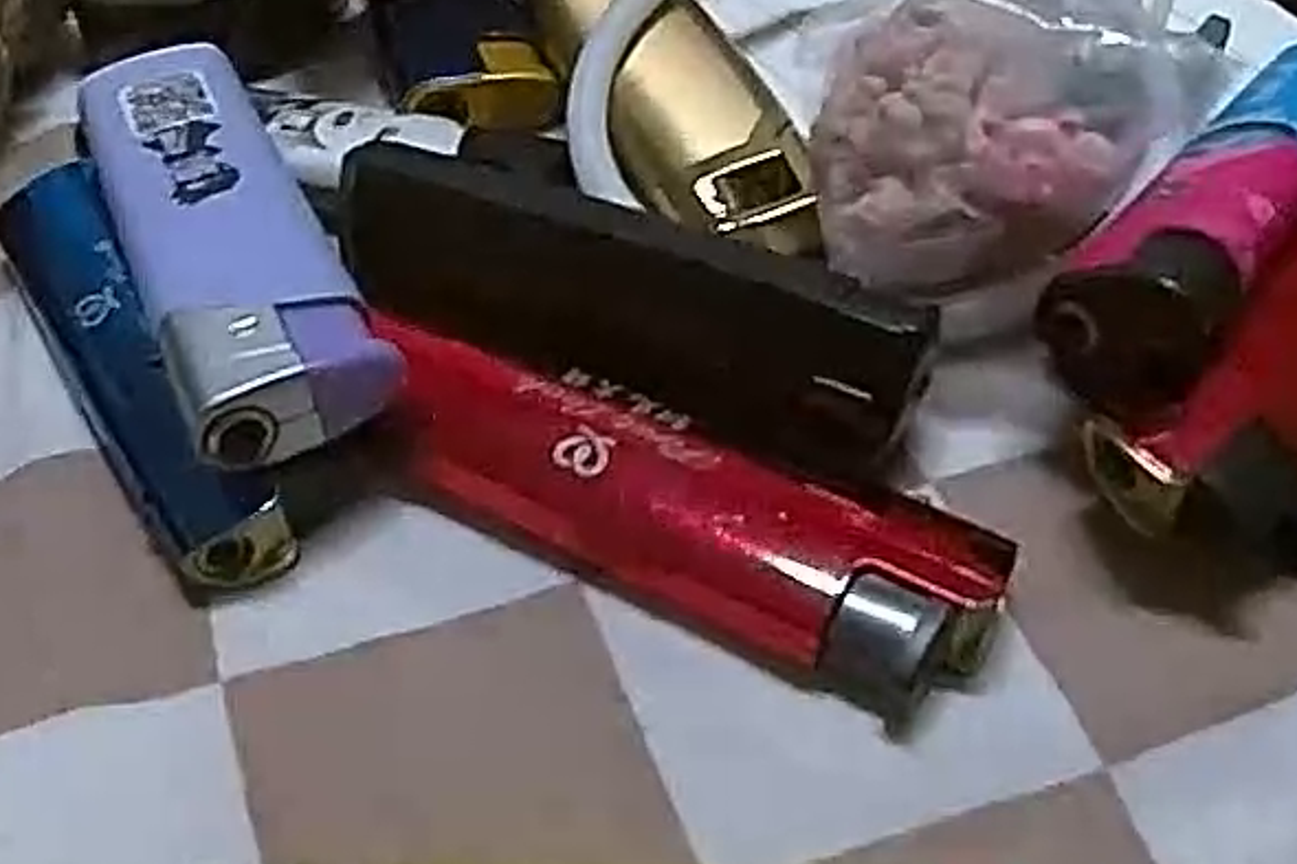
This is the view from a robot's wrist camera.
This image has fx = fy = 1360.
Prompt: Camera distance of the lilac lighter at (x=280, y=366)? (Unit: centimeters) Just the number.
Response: 13.3

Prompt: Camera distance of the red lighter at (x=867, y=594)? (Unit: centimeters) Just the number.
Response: 12.6

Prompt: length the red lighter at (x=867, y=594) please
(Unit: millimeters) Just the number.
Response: 67

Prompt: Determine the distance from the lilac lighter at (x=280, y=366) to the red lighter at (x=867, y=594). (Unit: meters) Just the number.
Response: 0.063

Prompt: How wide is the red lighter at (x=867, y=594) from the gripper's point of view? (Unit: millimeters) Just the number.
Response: 17

